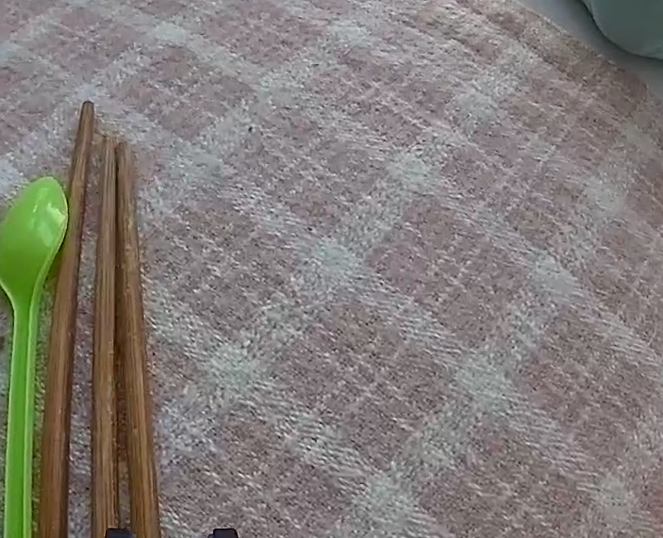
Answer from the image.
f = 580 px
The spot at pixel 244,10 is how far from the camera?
19.6 cm.
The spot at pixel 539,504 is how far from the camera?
12.9 cm.
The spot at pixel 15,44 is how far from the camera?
18.5 cm.
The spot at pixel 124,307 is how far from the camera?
13.8 cm.
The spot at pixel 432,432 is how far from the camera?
13.5 cm.
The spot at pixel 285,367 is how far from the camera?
13.8 cm.
